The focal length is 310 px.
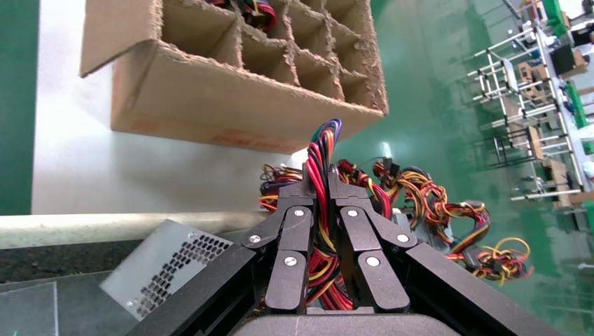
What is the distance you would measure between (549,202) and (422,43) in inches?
128.83

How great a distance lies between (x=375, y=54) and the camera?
22.28 inches

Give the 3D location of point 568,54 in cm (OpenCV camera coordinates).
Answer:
(307.5, -133.9, 345.7)

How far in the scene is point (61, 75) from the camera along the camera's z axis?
47.3 centimetres

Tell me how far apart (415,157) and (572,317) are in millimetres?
3529

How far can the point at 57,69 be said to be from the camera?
0.47 meters

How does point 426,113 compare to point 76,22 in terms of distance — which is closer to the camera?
point 76,22

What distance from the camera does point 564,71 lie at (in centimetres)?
351.0

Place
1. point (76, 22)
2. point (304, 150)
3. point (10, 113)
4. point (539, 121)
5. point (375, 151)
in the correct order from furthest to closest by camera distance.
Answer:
1. point (539, 121)
2. point (375, 151)
3. point (10, 113)
4. point (304, 150)
5. point (76, 22)

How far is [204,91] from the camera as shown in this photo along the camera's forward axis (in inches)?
14.91

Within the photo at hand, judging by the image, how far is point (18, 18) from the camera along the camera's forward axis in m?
1.05

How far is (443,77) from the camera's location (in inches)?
132.86

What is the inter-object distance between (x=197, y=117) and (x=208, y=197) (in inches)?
7.73

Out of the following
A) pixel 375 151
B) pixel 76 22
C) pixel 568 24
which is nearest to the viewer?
pixel 76 22

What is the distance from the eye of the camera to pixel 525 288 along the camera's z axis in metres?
3.37

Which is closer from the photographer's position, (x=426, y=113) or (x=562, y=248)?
(x=426, y=113)

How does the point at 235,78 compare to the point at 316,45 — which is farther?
the point at 316,45

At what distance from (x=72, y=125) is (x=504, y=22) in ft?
22.30

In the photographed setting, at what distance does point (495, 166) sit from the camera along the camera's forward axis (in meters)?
3.67

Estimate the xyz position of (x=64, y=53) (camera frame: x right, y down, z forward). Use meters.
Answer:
(-0.374, -0.188, 0.481)

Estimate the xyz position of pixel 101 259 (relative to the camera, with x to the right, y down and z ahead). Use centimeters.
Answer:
(-22.1, 9.9, 34.0)

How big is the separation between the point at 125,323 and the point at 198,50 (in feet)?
1.19

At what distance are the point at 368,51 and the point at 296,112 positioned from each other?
219mm
